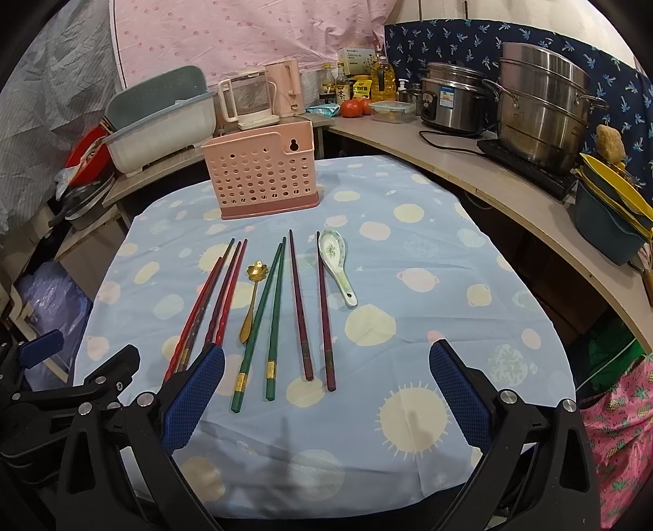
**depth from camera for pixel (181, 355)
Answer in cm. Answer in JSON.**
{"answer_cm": 24}

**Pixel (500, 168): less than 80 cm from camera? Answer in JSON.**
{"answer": true}

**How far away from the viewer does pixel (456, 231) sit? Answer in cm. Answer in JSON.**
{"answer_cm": 37}

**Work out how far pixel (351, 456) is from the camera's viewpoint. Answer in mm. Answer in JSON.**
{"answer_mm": 169}

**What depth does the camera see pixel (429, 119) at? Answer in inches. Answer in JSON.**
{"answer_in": 29}

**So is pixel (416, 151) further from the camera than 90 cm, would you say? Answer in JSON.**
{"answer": false}

